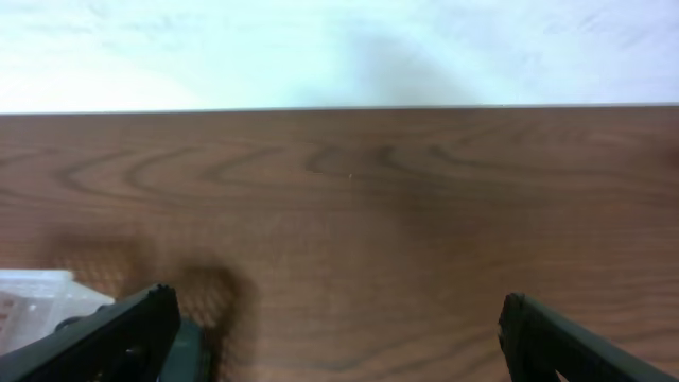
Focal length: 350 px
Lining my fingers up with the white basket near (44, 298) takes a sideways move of 29 centimeters to the left.
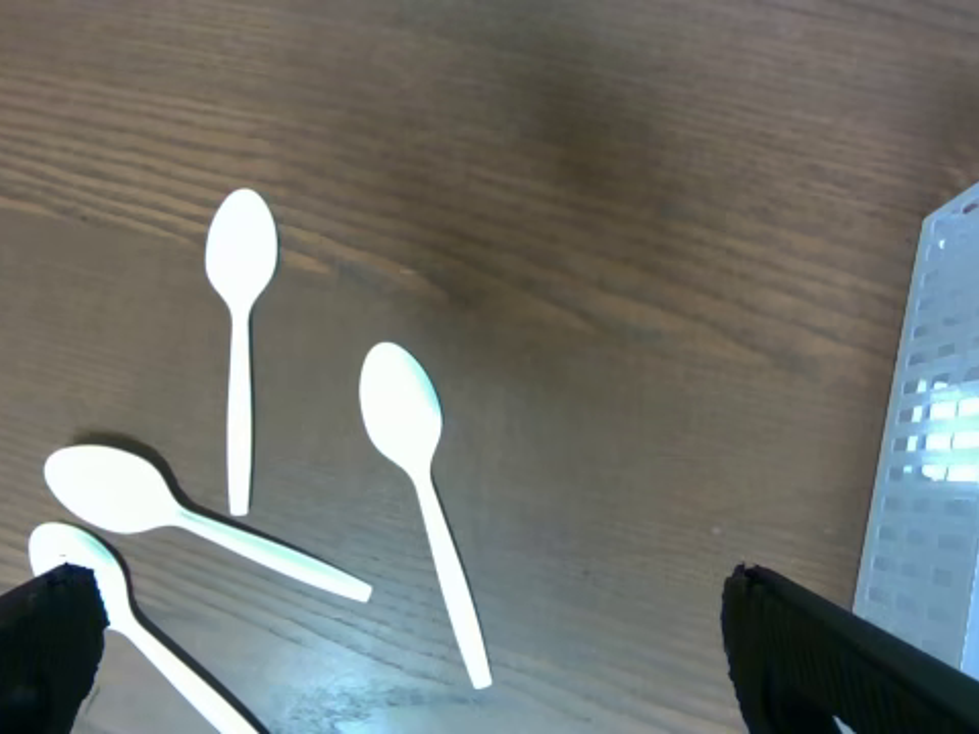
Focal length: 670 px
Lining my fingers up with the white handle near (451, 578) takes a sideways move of 2 centimeters to the right.
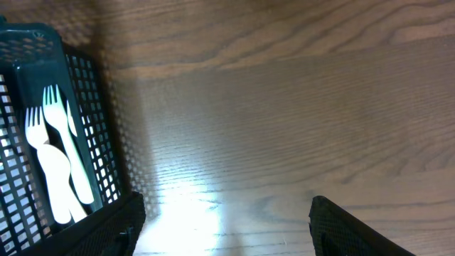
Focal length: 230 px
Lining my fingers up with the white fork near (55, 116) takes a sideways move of 21 centimeters to the left.
